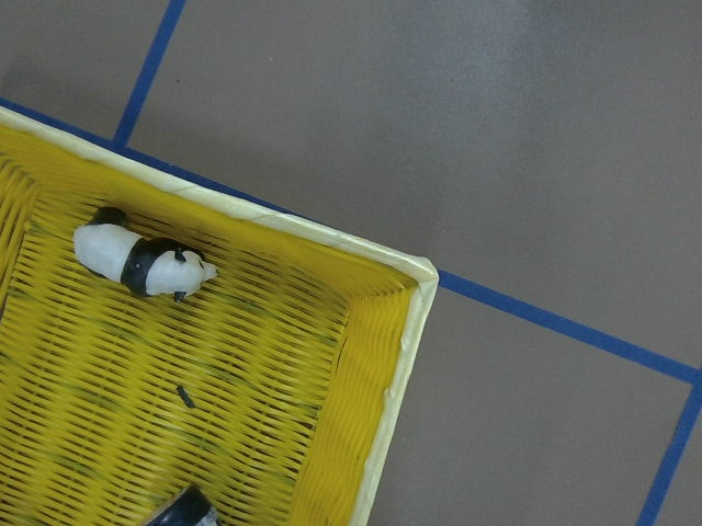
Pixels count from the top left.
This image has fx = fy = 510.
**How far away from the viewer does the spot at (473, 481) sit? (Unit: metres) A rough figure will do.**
The camera is 0.32 metres from the spot at (473, 481).

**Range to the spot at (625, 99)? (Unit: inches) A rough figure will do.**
It's roughly 13 inches from the lens.

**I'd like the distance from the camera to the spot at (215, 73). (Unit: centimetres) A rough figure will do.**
33 centimetres or so.

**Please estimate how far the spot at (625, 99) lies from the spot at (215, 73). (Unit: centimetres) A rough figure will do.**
Roughly 26 centimetres in a straight line.

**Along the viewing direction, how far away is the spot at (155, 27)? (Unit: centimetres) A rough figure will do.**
Approximately 33 centimetres.

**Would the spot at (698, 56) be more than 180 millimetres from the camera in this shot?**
yep

